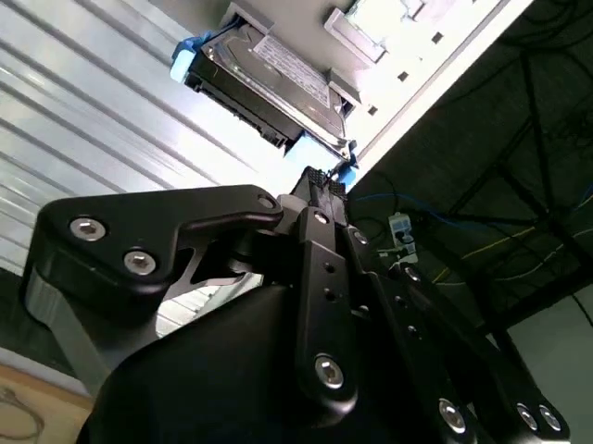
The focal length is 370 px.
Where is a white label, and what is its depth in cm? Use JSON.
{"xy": [271, 50], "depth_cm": 25.2}
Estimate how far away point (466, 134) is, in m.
1.16
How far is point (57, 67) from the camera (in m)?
0.34
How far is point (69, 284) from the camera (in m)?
0.07
